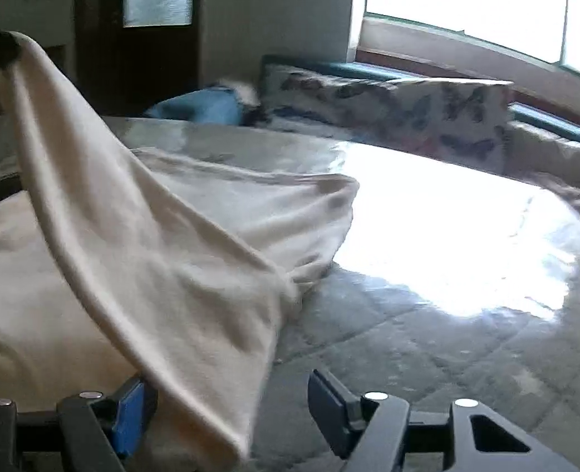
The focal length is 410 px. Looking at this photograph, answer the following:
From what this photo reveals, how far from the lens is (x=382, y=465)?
0.062m

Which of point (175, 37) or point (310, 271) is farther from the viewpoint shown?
point (175, 37)

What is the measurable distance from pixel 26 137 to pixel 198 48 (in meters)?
2.127

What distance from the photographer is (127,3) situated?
7.500 ft

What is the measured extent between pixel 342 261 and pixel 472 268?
10.7 cm

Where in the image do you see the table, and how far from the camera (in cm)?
[455,314], 24.5 cm

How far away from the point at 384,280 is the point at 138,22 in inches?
108.06

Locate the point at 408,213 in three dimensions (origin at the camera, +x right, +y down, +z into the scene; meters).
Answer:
(0.112, -0.023, 0.381)

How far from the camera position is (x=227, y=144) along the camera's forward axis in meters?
0.521

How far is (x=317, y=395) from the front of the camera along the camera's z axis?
0.112 metres

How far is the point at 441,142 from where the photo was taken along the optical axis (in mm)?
1667

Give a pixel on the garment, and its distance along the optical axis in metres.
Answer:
(20, 269), 0.229 metres

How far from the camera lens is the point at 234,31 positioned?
6.379ft

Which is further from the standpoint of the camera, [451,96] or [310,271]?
[451,96]

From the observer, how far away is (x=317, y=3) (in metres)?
1.811

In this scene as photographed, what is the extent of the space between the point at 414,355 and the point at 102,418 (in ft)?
0.554

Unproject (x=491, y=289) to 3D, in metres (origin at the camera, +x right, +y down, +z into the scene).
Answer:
(0.148, 0.035, 0.277)

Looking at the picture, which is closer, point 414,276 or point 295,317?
point 295,317

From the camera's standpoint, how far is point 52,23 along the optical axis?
206.6 cm
